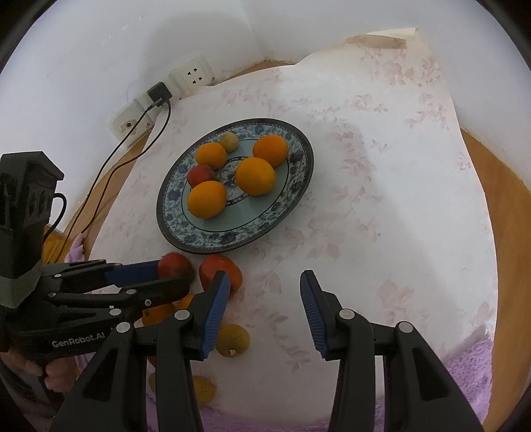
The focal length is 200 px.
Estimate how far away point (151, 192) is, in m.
0.258
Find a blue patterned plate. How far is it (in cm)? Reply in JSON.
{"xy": [246, 218], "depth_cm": 18.0}
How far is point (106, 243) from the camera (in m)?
0.244
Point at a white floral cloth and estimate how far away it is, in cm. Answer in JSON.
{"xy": [390, 224], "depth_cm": 14.3}
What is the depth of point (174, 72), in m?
0.330
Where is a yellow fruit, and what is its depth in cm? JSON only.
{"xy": [255, 177], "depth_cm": 16.6}
